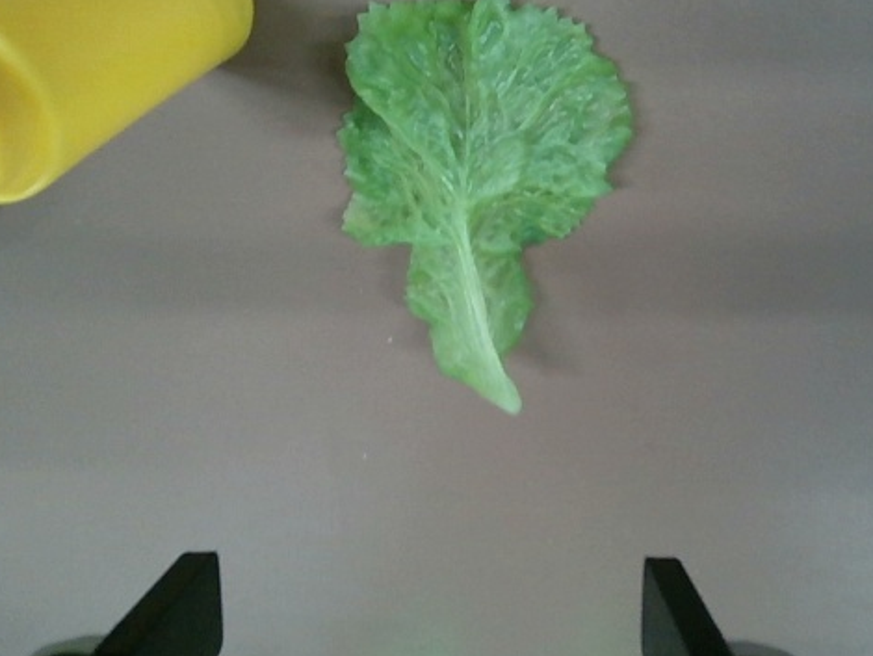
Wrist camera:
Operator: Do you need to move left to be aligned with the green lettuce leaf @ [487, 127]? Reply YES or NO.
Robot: NO
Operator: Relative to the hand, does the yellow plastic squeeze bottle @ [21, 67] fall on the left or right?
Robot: left
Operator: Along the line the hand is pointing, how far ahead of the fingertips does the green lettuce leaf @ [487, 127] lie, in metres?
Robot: approx. 0.129 m
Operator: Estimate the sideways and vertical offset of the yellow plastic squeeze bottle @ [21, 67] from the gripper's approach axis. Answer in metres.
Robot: left 0.092 m / up 0.114 m
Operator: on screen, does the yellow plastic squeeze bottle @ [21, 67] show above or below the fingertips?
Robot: above
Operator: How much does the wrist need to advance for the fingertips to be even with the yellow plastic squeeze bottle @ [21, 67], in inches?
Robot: approx. 0.3 in
